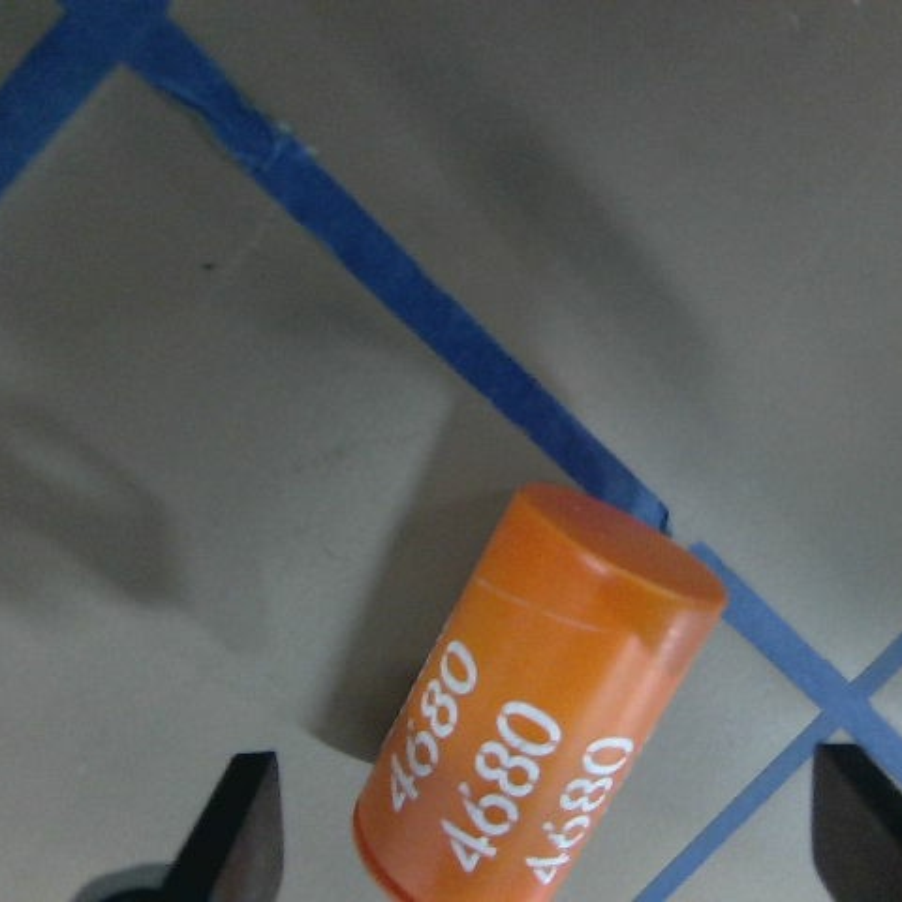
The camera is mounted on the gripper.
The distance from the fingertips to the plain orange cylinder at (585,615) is 30 mm.
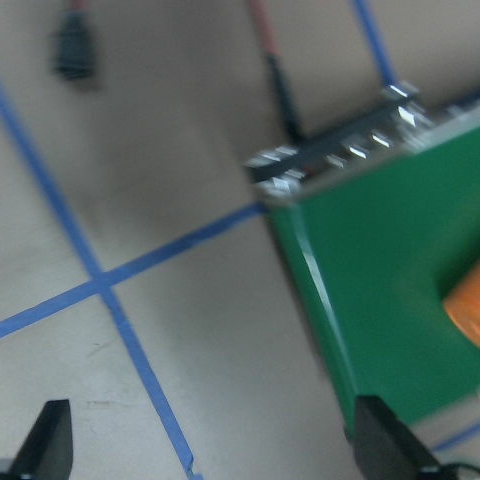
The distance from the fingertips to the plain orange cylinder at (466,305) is 191 mm.
